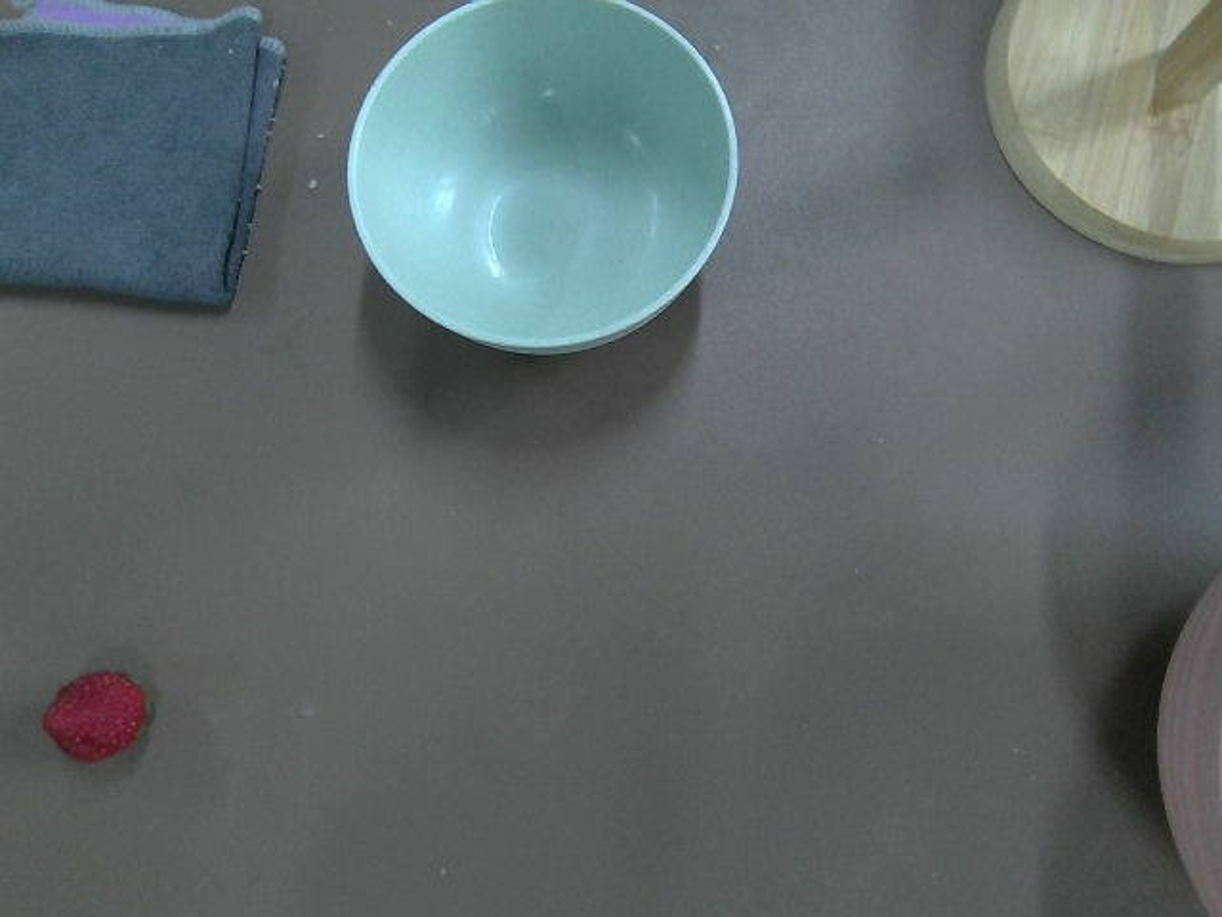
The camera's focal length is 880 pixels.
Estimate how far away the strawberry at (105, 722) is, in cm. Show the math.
Real span ~ 2.9 cm
Edge pixels: (68, 685), (127, 744)
Span in pixels = sqrt((127 - 68)**2 + (744 - 685)**2) = 83 px
Distance = focal length * real span / span in pixels = 880 * 2.9 / 83 = 30.7 cm
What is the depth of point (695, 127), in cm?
31.7
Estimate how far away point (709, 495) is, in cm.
33.8
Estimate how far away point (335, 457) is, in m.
0.346
